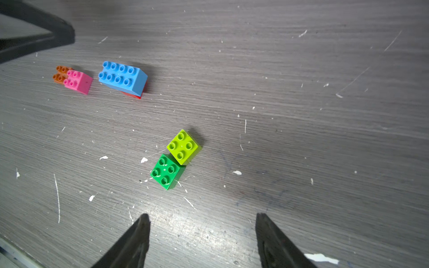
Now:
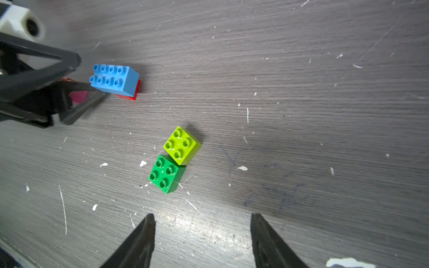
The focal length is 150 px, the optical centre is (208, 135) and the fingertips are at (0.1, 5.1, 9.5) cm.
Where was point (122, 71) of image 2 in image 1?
[132, 72]
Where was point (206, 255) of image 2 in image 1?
[199, 248]
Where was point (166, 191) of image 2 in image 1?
[166, 187]
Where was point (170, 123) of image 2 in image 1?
[173, 125]
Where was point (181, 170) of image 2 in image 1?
[182, 170]
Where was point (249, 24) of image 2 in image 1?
[252, 44]
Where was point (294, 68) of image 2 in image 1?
[288, 89]
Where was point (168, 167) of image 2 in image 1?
[170, 166]
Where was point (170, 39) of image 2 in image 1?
[179, 46]
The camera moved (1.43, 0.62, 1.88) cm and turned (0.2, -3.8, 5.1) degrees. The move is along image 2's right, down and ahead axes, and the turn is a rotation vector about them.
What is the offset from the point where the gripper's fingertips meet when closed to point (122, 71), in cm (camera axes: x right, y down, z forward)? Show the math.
Match in image 1: (132, 72)
Lens distortion: small
With the camera's turn undone = (132, 72) rotated by (-0.2, 3.8, -5.1) degrees = (139, 81)
Shift in x = 139 − 122 = 17 px
Pixels from centre = 139 − 208 = -69 px
Depth = (focal length × move right − pixels from centre × move ahead) / shift = (150 × 1.43 − (-69) × 1.88) / 17 = (214.5 − (-129.72)) / 17 = 344.22 / 17 = 20.2 cm
Right of the camera ≈ -11.6 cm
Down from the camera ≈ -8.0 cm
Offset = (right, down, depth) − fingertips = (-11.6, -8.0, 20.2) − (0.1, 5.1, 9.5) = (-11.7, -13.1, 10.7) cm
Is that point where the fingertips would close? no
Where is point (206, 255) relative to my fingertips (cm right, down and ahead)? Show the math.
Match in image 1: (199, 248)
Lens distortion: small, but non-square pixels can throw off triangulation
Estimated depth ≈ 16.6 cm
Right of the camera ≈ -0.2 cm
Down from the camera ≈ 12.5 cm
Offset = (right, down, depth) − fingertips = (-0.2, 12.5, 16.6) − (0.1, 5.1, 9.5) = (-0.3, 7.4, 7.1) cm
Is that point where the fingertips would close? no
